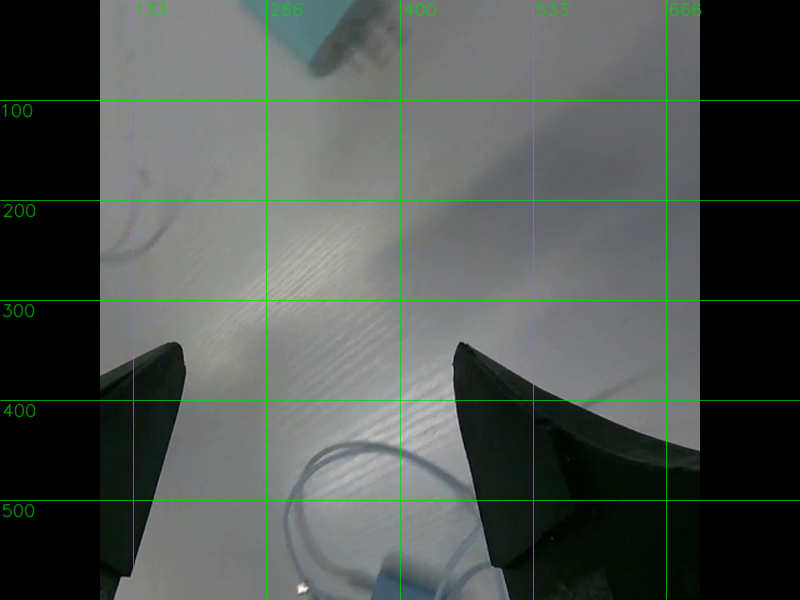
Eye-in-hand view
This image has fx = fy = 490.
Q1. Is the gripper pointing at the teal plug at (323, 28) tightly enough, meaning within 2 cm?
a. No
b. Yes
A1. a

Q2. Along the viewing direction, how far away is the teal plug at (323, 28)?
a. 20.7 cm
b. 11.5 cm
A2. a

